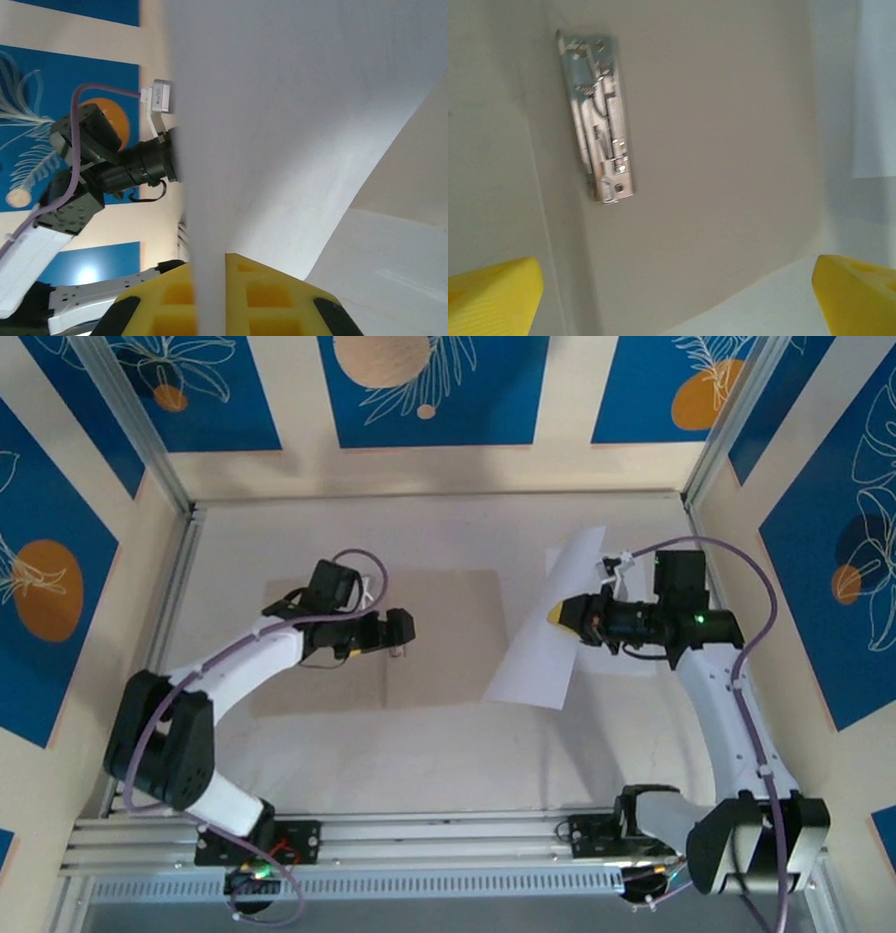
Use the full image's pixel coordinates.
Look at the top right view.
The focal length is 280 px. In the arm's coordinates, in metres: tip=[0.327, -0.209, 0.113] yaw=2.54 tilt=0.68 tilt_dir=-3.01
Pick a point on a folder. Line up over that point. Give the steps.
Folder: pixel (728, 139)
Where the gripper would land: (601, 222)
Error right in the image ≈ 0.103 m
Error up in the image ≈ 0.055 m
Image right, in the arm's axes = (cos(yaw), sin(yaw)) = (cos(2.54), sin(2.54)) = (-0.824, 0.566)
Image up, in the arm's axes = (-sin(yaw), cos(yaw)) = (-0.566, -0.824)
Move = error right × image right + error up × image up = 0.103 × (-0.824, 0.566) + 0.055 × (-0.566, -0.824) = (-0.116, 0.013) m
Target = tip + move = (0.327, -0.209) + (-0.116, 0.013) = (0.211, -0.196) m
Length of the move = √((-0.116)² + 0.013²) = 0.117 m
Lined up before moving (within 0.02 m)? 0.117 ≥ 0.02, so no
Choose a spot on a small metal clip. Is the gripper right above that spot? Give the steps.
Small metal clip: pixel (599, 119)
Where the gripper would land: (601, 222)
Error right in the image ≈ -0.001 m
Error up in the image ≈ 0.064 m
Image right, in the arm's axes = (cos(yaw), sin(yaw)) = (cos(2.54), sin(2.54)) = (-0.824, 0.566)
Image up, in the arm's axes = (-sin(yaw), cos(yaw)) = (-0.566, -0.824)
Move = error right × image right + error up × image up = -0.001 × (-0.824, 0.566) + 0.064 × (-0.566, -0.824) = (-0.035, -0.053) m
Target = tip + move = (0.327, -0.209) + (-0.035, -0.053) = (0.292, -0.262) m
Length of the move = √((-0.035)² + (-0.053)²) = 0.064 m
Lined up (within 0.02 m)? 0.064 ≥ 0.02, so no
